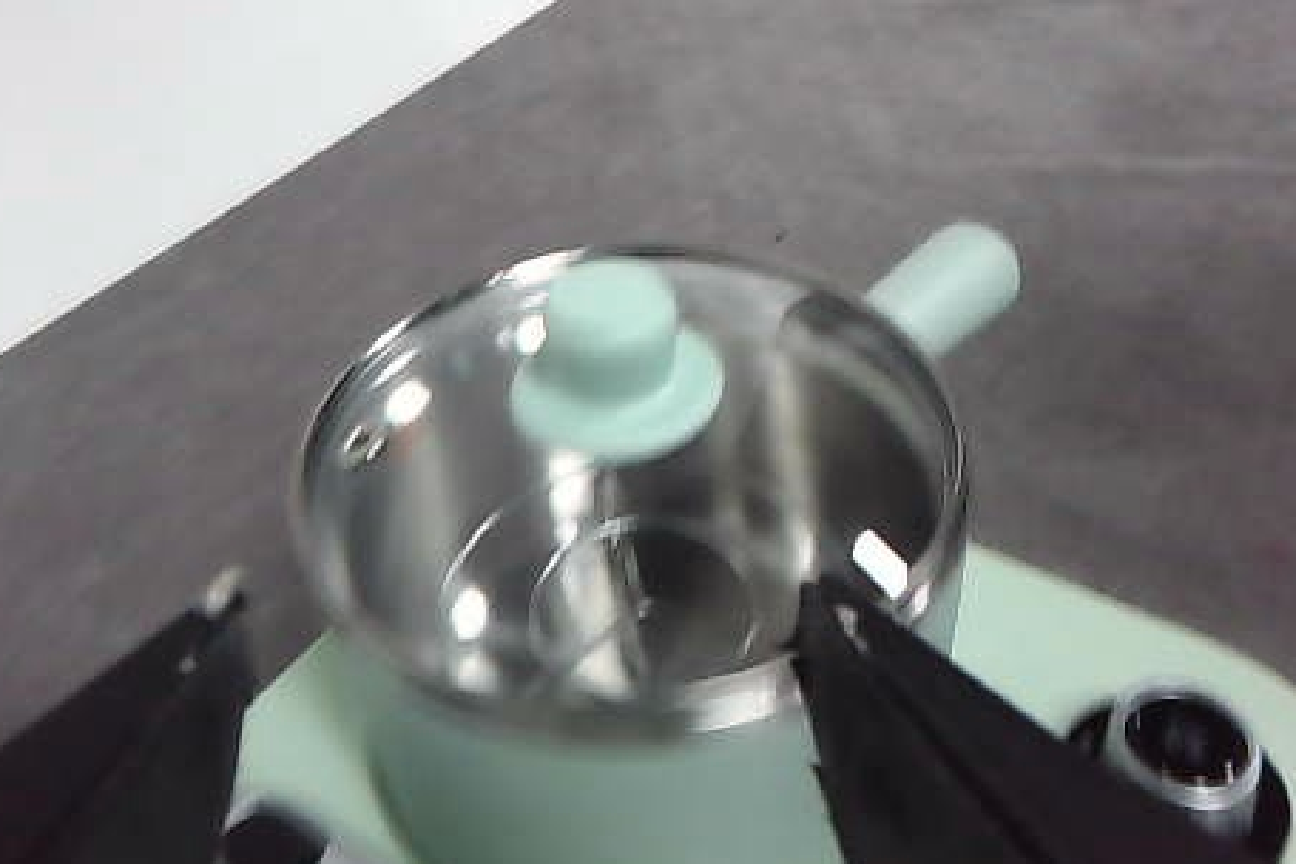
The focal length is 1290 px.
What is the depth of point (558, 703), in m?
0.256
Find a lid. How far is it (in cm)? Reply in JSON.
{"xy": [513, 538], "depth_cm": 36.4}
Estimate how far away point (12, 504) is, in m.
0.546
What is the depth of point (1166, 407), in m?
0.500
